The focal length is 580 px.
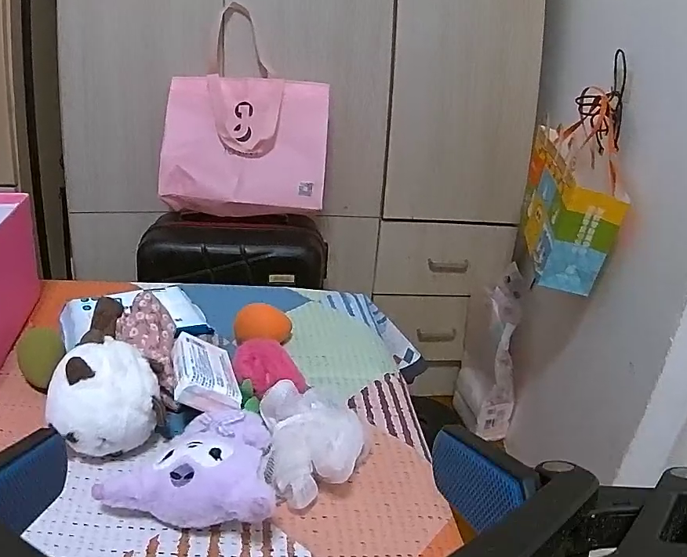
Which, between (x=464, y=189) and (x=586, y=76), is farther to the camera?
(x=464, y=189)

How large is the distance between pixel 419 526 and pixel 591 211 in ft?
2.286

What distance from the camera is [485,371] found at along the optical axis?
1350 millimetres

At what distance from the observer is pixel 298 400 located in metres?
0.354

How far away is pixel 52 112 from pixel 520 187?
1.105 metres

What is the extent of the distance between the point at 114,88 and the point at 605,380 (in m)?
1.087

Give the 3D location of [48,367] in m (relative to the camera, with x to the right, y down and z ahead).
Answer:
(-0.217, 0.065, 0.391)

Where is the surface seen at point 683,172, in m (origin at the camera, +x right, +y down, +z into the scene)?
(0.494, -0.153, 0.730)

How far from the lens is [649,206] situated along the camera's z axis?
2.689ft

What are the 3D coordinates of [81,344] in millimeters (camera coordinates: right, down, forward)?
(-169, 42, 351)

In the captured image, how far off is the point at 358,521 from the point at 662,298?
2.167ft

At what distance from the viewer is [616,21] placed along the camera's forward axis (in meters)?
0.904

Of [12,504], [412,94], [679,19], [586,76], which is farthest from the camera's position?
[412,94]

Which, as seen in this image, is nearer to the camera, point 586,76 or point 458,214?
point 586,76

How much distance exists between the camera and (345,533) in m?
0.316

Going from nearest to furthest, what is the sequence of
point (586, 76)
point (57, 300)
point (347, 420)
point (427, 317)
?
point (347, 420) < point (57, 300) < point (586, 76) < point (427, 317)

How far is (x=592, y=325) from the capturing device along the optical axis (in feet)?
3.258

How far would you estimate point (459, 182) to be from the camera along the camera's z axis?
50.88 inches

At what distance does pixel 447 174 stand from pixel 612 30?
1.634ft

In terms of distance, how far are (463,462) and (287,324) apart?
38.1 cm

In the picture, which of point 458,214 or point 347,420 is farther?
point 458,214

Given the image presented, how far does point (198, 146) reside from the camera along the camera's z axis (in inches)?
41.81

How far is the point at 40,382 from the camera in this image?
1.269 ft
